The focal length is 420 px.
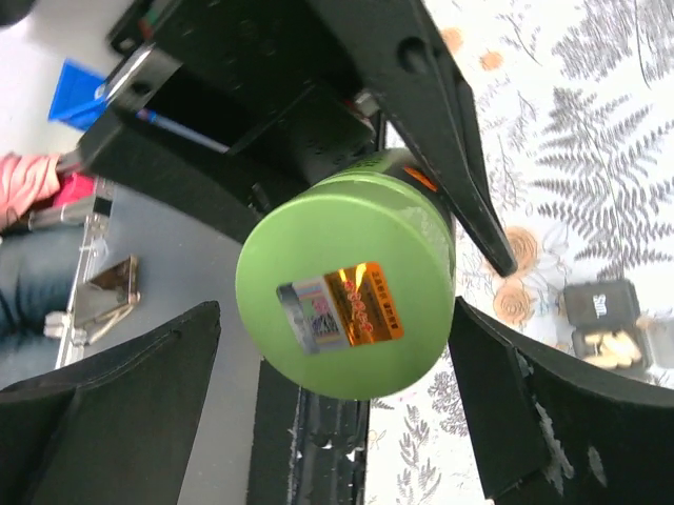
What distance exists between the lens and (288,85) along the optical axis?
0.14 meters

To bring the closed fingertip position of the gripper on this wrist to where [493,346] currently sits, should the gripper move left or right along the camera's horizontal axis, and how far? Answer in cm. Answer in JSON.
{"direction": "right", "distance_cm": 4.2}

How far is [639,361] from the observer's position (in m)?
0.25

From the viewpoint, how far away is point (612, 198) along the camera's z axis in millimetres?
288

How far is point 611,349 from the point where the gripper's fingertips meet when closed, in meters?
0.21

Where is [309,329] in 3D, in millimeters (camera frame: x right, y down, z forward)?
(-6, 17, 95)

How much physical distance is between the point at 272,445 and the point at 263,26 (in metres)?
0.38

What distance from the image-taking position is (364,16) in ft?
0.33

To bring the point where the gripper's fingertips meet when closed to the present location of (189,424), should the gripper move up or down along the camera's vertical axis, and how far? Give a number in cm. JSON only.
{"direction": "down", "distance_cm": 2.9}

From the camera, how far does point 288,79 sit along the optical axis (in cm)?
13.3

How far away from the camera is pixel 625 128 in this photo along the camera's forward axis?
29.3 cm

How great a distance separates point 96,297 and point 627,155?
0.69 meters

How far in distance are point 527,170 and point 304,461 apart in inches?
12.53

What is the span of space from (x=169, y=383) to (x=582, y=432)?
91mm

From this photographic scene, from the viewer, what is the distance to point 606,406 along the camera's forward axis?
0.06 metres

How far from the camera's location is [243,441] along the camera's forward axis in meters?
0.42

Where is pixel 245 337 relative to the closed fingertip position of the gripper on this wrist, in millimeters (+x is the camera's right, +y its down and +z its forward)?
(-99, 69, 305)

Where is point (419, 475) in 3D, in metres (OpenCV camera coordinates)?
(0.064, 0.169, 0.319)

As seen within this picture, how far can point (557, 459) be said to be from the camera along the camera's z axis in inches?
2.99

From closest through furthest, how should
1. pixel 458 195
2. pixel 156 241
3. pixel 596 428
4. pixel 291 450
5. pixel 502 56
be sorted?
pixel 596 428 < pixel 458 195 < pixel 502 56 < pixel 291 450 < pixel 156 241

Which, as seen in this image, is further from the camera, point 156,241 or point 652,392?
point 156,241

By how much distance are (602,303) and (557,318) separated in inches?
1.46

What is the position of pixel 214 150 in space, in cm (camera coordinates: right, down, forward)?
(-4.2, -3.6, 14.0)

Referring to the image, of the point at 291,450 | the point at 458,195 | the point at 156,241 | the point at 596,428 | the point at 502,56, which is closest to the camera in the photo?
the point at 596,428

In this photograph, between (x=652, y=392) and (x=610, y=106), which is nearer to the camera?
(x=652, y=392)

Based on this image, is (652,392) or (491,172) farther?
(491,172)

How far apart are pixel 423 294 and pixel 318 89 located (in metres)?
0.09
